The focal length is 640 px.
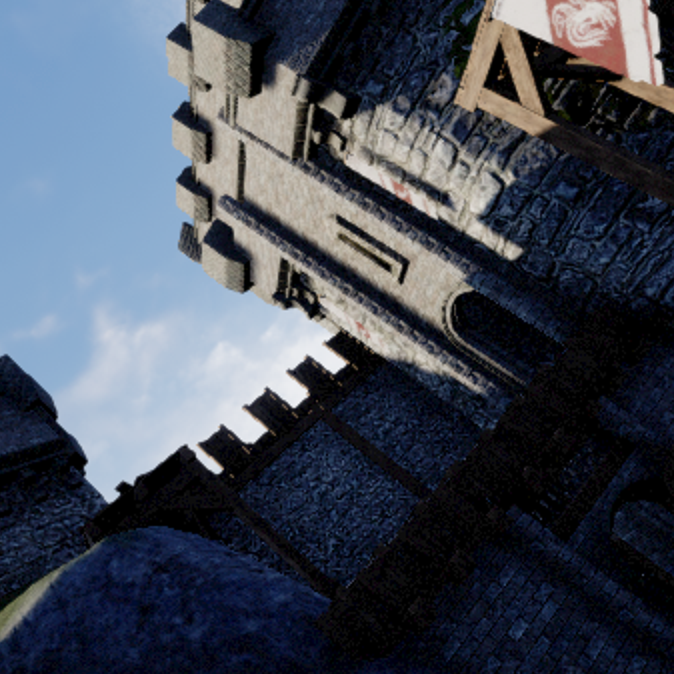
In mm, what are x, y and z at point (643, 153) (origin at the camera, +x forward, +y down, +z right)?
(13686, -3460, 5826)

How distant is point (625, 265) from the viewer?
45.0 ft

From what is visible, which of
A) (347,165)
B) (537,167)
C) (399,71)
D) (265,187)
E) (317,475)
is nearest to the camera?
(537,167)

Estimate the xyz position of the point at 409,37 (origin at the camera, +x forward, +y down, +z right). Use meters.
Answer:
(15.58, -6.65, 1.50)

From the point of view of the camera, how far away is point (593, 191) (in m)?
13.9

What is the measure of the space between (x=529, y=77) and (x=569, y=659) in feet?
29.7

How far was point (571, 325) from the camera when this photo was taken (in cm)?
1467

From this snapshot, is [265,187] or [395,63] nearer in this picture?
[395,63]

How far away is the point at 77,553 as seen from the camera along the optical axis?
531 inches

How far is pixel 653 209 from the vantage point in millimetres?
13507

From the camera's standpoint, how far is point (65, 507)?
14452mm

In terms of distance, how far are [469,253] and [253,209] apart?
7.60m

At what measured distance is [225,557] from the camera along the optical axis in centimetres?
1046

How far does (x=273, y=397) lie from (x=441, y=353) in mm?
6056

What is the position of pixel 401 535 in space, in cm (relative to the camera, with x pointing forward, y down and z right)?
(981, 310, 96)

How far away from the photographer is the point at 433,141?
598 inches

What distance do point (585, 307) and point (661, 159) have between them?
3106mm

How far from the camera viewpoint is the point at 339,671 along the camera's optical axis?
8.21 metres

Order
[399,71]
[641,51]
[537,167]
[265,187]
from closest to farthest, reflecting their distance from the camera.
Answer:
1. [641,51]
2. [537,167]
3. [399,71]
4. [265,187]

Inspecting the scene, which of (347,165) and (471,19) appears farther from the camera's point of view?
(347,165)

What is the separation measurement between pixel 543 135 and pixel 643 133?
321 cm

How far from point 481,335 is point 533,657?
988cm

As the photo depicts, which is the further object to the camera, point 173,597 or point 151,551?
point 151,551
